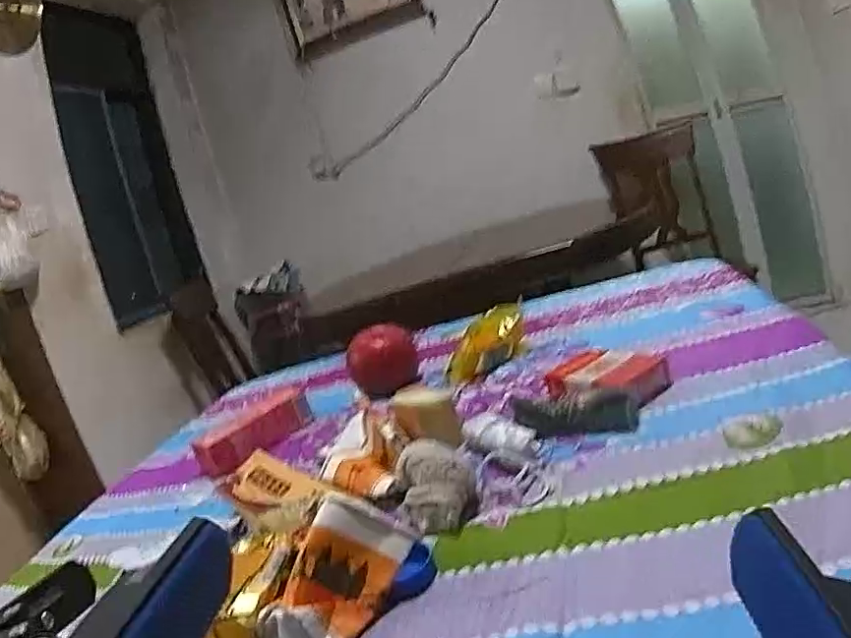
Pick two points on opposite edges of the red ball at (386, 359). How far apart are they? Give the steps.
Physical size ≈ 8.0 cm
Edge pixels: (347, 370), (416, 351)
Size in pixels = √((416 − 347)² + (370 − 351)²) = 72 px
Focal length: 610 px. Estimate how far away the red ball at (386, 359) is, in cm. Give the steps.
Depth = focal length × physical size ÷ size in pixels = 610 × 8.0 ÷ 72 = 67.8 cm
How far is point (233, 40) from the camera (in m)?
2.363
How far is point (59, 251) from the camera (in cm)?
155.2
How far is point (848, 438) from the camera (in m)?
0.285
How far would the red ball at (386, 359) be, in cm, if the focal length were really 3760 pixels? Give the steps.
Depth = focal length × physical size ÷ size in pixels = 3760 × 8.0 ÷ 72 = 417.8 cm
